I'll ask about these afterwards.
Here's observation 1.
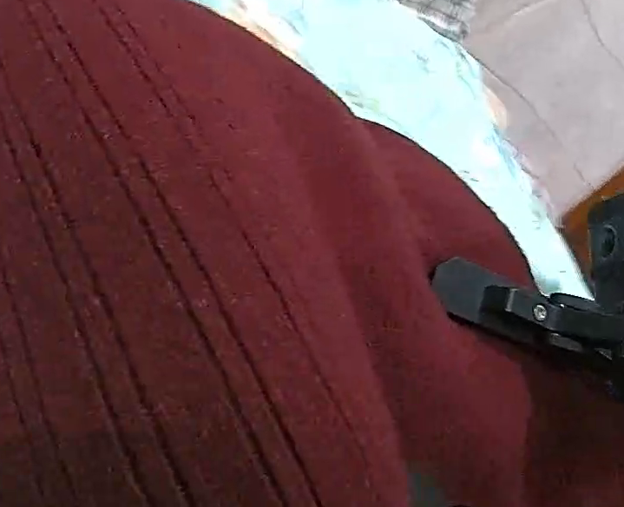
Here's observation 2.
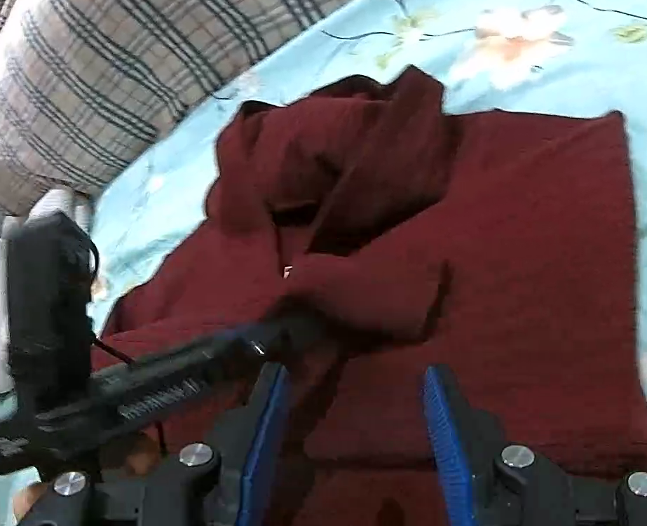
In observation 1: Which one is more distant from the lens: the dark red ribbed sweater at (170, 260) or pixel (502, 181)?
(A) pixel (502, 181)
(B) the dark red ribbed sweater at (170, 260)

(A)

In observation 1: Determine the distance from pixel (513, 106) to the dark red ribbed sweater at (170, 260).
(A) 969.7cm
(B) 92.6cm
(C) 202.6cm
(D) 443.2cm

(C)

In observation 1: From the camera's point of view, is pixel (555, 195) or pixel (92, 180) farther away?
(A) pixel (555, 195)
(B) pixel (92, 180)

(A)

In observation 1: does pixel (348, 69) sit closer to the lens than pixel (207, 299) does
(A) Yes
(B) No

(B)

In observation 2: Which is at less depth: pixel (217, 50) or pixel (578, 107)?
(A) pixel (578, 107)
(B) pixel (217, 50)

(A)

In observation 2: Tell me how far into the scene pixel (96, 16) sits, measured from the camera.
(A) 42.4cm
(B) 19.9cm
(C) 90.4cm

(A)

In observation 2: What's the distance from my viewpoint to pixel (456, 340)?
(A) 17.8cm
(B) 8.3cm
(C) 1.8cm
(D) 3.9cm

(A)

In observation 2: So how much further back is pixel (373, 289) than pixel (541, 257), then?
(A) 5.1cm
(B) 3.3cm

(B)

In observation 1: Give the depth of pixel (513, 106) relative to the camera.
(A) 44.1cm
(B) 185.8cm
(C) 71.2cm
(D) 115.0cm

(B)

